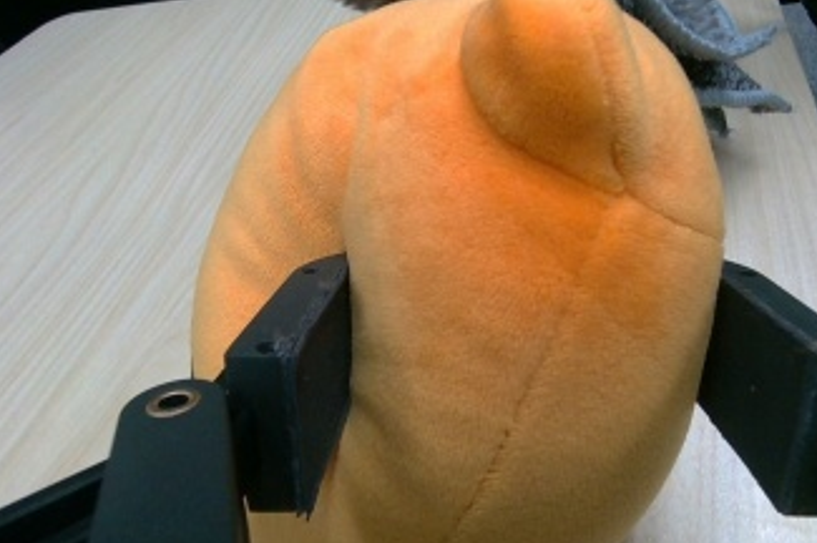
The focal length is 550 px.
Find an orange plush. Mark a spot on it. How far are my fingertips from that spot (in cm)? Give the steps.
Where the fingertips would meet: pixel (519, 292), depth ≈ 11.4 cm
Orange plush: pixel (478, 149), depth ≈ 7.5 cm
Forward = object depth - fingertip depth = 7.5 - 11.4 = -3.9 cm
Right of the fingertips ≈ -0.9 cm
Down from the fingertips ≈ -2.2 cm
Distance = √(forward² + right² + down²) = √((-3.9)² + (-0.9)² + (-2.2)²) = 4.6 cm
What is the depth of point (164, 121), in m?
0.332
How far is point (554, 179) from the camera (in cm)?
7.4
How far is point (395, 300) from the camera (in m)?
0.077
